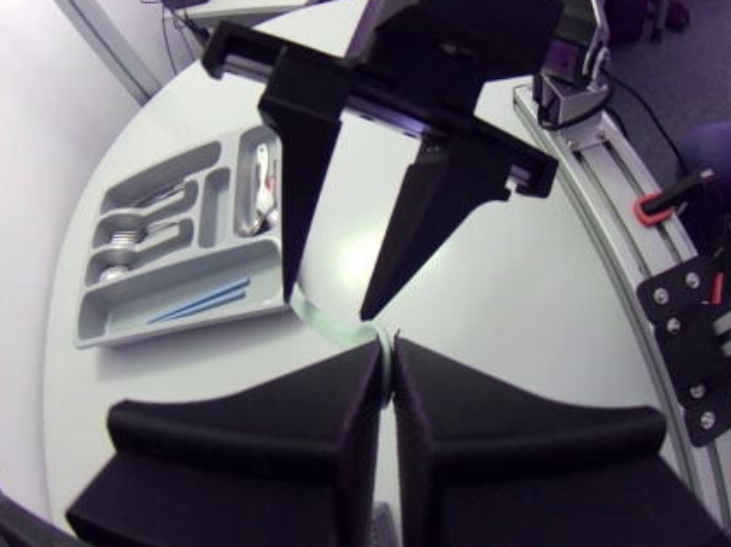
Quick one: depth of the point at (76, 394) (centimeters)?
48.2 cm
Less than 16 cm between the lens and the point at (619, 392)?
no
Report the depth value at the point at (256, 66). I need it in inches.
5.2 in
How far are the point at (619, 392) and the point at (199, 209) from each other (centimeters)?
51.3 cm
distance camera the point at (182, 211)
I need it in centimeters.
53.7 cm
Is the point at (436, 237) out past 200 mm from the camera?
no
